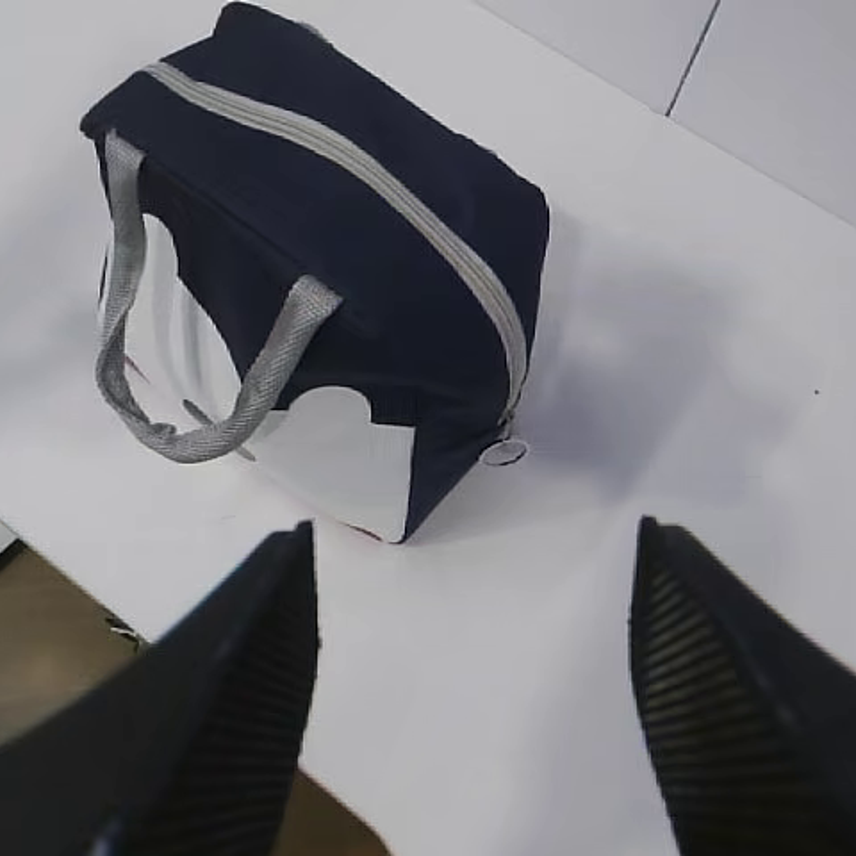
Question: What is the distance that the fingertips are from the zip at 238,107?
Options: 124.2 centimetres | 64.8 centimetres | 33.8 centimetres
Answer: 33.8 centimetres

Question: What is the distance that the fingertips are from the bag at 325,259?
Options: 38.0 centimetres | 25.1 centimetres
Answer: 25.1 centimetres

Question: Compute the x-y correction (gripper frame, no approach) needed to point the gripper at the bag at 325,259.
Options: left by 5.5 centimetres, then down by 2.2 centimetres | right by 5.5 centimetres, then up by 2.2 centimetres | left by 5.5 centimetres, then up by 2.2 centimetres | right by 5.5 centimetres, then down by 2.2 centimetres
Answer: left by 5.5 centimetres, then down by 2.2 centimetres

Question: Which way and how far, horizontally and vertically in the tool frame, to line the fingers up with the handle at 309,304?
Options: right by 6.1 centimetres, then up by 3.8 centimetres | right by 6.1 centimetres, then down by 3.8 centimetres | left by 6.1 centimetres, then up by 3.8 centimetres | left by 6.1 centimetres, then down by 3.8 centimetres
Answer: left by 6.1 centimetres, then down by 3.8 centimetres

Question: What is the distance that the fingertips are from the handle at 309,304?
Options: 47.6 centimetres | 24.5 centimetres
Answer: 24.5 centimetres

